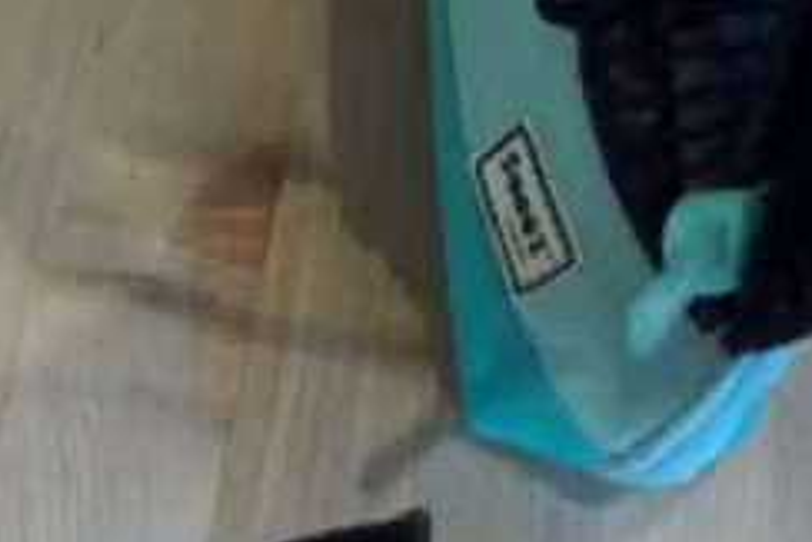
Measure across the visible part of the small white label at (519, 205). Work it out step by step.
True size ~ 3.2 cm
Edge pixels: (496, 141), (548, 281)
Apparent size = sqrt((548 - 496)**2 + (281 - 141)**2) = 149 px
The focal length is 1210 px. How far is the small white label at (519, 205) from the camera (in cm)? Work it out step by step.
Depth = focal length * true size / apparent size = 1210 * 3.2 / 149 = 26.0 cm
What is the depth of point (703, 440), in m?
0.253
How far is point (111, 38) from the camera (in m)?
0.275
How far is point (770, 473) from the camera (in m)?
0.312
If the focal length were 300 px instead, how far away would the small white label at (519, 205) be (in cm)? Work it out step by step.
Depth = focal length * true size / apparent size = 300 * 3.2 / 149 = 6.4 cm
